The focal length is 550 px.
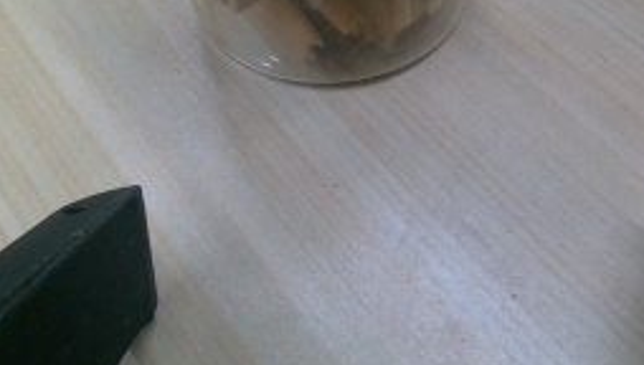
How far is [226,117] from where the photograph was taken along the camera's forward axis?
0.116 metres

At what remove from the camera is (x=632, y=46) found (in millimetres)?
117

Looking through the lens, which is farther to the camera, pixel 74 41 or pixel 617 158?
pixel 74 41

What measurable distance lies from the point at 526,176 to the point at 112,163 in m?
0.082

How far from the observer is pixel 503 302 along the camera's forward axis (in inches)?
3.74

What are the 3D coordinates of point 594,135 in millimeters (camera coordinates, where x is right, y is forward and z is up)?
(56, 108, 10)

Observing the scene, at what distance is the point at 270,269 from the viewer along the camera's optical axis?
0.332ft

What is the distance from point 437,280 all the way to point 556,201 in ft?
0.093

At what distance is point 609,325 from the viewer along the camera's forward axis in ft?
0.301

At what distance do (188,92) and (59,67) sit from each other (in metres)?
0.030

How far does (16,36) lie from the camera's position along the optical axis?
13.0 centimetres

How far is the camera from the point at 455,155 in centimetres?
10.8

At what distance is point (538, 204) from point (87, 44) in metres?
0.103

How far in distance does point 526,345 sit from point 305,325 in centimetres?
3.8

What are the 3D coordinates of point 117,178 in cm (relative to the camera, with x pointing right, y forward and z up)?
(-4.0, 11.2, 0.1)

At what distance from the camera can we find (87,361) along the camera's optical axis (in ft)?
0.228

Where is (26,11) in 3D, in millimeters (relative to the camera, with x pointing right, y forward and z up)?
(-68, 133, 40)

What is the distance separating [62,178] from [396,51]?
0.071 metres

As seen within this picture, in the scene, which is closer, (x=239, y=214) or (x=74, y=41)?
(x=239, y=214)

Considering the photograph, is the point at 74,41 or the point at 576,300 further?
the point at 74,41

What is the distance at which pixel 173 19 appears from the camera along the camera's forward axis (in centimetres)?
12.9
